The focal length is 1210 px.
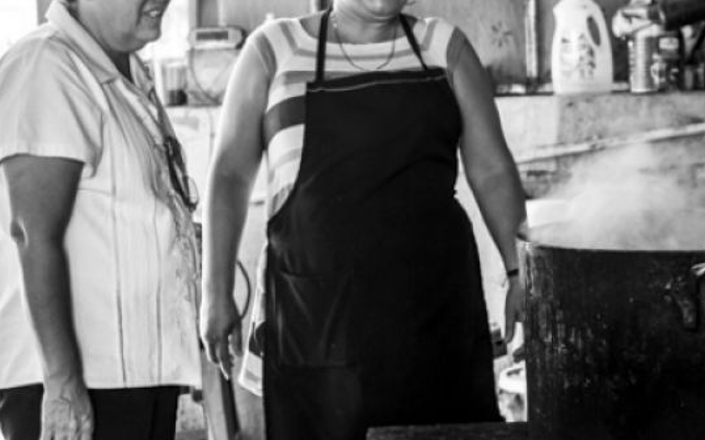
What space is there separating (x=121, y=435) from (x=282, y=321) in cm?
73

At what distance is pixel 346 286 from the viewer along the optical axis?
128 inches

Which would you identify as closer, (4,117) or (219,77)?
(4,117)

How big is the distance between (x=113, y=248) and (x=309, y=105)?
82cm

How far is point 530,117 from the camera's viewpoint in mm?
5794

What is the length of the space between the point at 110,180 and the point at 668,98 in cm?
353

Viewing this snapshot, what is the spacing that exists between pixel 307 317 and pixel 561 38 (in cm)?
293

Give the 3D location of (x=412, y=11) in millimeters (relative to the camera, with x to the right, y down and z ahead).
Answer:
(307, -1080, 6218)

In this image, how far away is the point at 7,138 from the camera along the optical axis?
253cm

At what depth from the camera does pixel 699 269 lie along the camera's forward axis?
204cm

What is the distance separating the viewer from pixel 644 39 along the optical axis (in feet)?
18.4

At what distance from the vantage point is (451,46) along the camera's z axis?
3.42 m

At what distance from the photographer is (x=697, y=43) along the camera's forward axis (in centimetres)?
577

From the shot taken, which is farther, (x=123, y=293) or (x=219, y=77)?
(x=219, y=77)

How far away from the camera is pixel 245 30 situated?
20.8ft

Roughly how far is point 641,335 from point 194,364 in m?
1.10

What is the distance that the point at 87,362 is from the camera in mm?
2661

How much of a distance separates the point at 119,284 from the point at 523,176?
3373 millimetres

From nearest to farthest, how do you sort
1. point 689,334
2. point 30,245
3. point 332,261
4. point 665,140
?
1. point 689,334
2. point 30,245
3. point 332,261
4. point 665,140

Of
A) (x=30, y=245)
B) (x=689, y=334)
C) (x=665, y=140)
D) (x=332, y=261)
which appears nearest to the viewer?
(x=689, y=334)

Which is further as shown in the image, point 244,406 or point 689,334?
point 244,406

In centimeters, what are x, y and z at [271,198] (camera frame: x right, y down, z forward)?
(-22, -6, 336)

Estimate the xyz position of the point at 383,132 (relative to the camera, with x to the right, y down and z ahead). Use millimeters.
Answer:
(83, -234, 3256)
